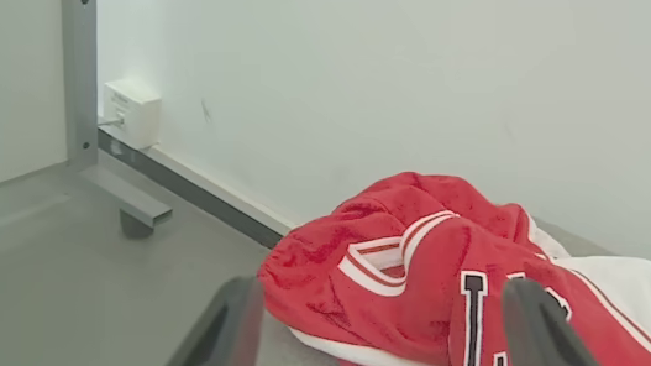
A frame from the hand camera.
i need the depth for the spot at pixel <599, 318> It's roughly 13.5 inches from the lens.
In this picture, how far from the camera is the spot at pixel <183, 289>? That's 36.3 inches.
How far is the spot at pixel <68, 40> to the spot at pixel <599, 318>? About 31.7 inches, straight-line.
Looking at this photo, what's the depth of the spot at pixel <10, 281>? About 34.2 inches.
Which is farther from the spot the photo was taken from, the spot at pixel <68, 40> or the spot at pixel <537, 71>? The spot at pixel <68, 40> is further away.
